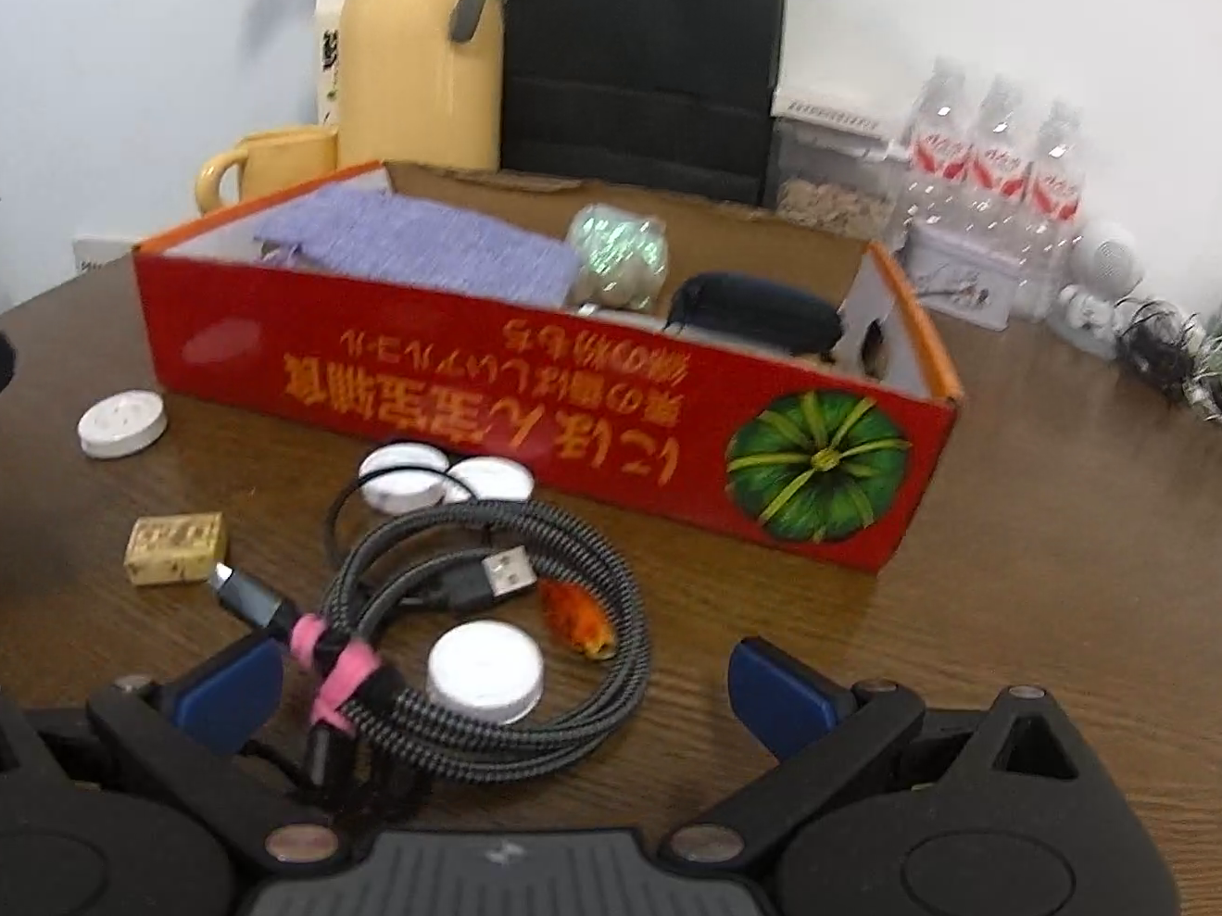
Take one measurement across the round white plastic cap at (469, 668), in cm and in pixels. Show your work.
Physical span ≈ 3.0 cm
Opposite edges: (428, 659), (544, 684)
Span in the image = sqrt((544 - 428)^2 + (684 - 659)^2) = 119 px
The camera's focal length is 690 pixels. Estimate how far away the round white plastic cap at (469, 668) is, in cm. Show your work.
Distance from the camera = focal length * physical span / span in the image = 690 * 3.0 / 119 = 17.4 cm
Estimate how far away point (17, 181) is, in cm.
112.6
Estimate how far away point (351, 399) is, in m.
0.260
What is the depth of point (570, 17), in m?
0.525
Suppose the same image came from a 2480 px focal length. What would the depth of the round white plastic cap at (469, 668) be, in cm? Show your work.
Distance from the camera = focal length * physical span / span in the image = 2480 * 3.0 / 119 = 62.5 cm
